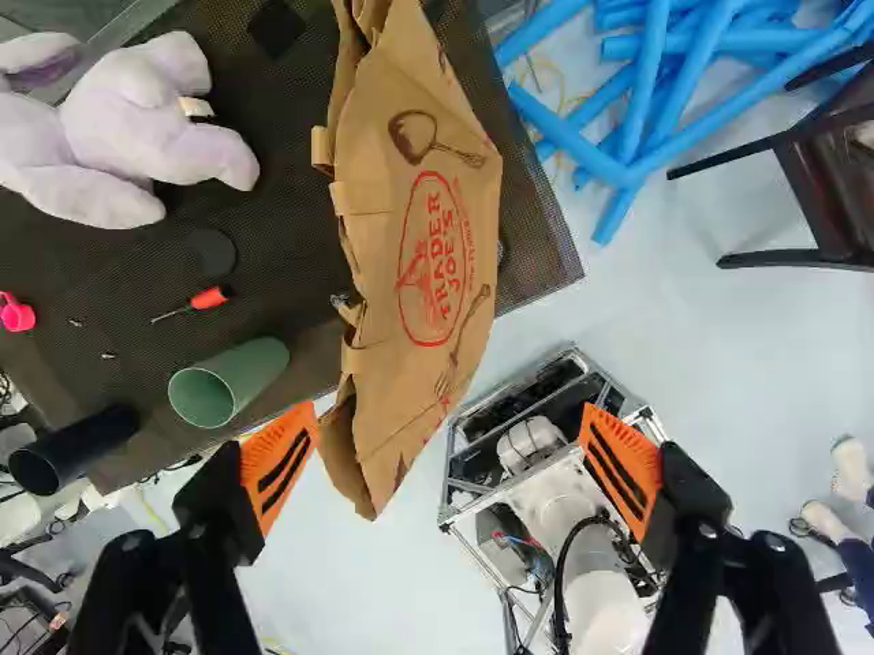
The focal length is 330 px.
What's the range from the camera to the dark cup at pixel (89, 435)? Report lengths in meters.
0.539 meters

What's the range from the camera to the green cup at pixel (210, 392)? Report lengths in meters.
0.477 meters

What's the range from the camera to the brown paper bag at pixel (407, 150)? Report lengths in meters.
0.271 meters

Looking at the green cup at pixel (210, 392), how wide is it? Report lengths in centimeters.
8.4 centimeters

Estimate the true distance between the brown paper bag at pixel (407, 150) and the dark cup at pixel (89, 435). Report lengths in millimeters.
719 millimeters

